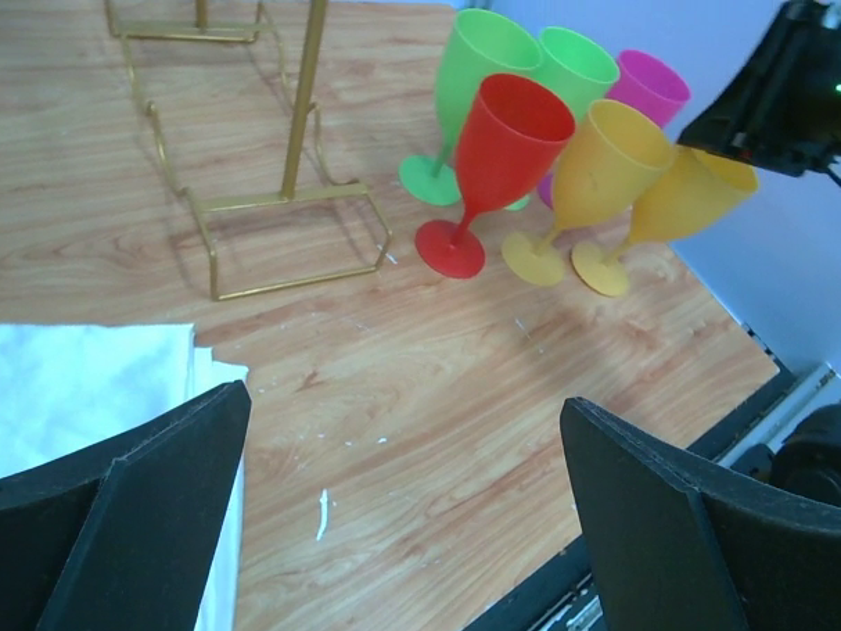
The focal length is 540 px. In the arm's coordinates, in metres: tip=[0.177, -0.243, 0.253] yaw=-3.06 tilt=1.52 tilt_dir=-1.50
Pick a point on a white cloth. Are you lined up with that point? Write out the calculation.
White cloth: pixel (42, 391)
Going straight down, the gripper lands at: (279, 586)
Gap right in the picture ≈ -0.164 m
Gap up in the picture ≈ 0.093 m
Picture right, in the arm's axes = (cos(yaw), sin(yaw)) = (cos(-3.06), sin(-3.06)) = (-0.997, -0.082)
Picture up, in the arm's axes = (-sin(yaw), cos(yaw)) = (0.082, -0.997)
Move = gap right × picture right + gap up × picture up = -0.164 × (-0.997, -0.082) + 0.093 × (0.082, -0.997) = (0.171, -0.079) m
Target = tip + move = (0.177, -0.243) + (0.171, -0.079) = (0.348, -0.322) m
Length of the move = √(0.171² + (-0.079)²) = 0.188 m
Lined up (within 0.02 m)? 0.188 ≥ 0.02, so no
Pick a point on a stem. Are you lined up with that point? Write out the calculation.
Stem: pixel (470, 215)
Going straight down, the gripper lands at: (279, 586)
Gap right in the picture ≈ 0.113 m
Gap up in the picture ≈ 0.311 m
Picture right, in the arm's axes = (cos(yaw), sin(yaw)) = (cos(-3.06), sin(-3.06)) = (-0.997, -0.082)
Picture up, in the arm's axes = (-sin(yaw), cos(yaw)) = (0.082, -0.997)
Move = gap right × picture right + gap up × picture up = 0.113 × (-0.997, -0.082) + 0.311 × (0.082, -0.997) = (-0.087, -0.319) m
Target = tip + move = (0.177, -0.243) + (-0.087, -0.319) = (0.090, -0.562) m
Length of the move = √((-0.087)² + (-0.319)²) = 0.331 m
Lined up (within 0.02 m)? 0.331 ≥ 0.02, so no
